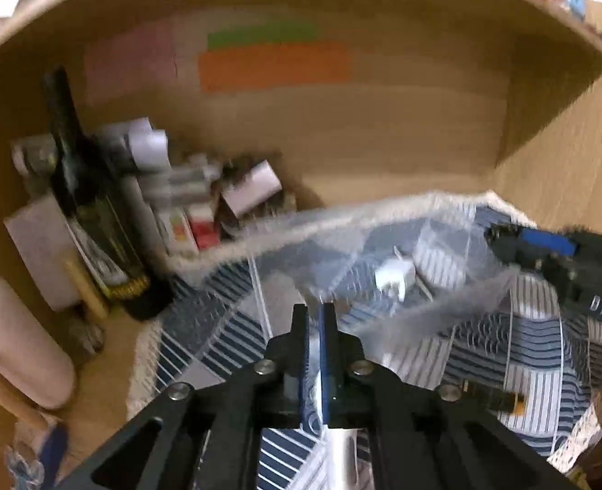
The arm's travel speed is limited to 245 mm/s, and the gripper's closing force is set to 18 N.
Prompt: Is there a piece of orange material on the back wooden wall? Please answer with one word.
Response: Yes

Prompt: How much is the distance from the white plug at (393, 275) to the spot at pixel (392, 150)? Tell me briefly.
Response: That's roughly 22.8 cm.

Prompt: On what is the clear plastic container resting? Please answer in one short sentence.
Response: The clear plastic container is resting on the patterned cloth.

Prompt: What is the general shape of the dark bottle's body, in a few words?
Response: Cylindrical with a narrow neck

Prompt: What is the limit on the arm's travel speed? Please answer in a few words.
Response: 245 mm/s

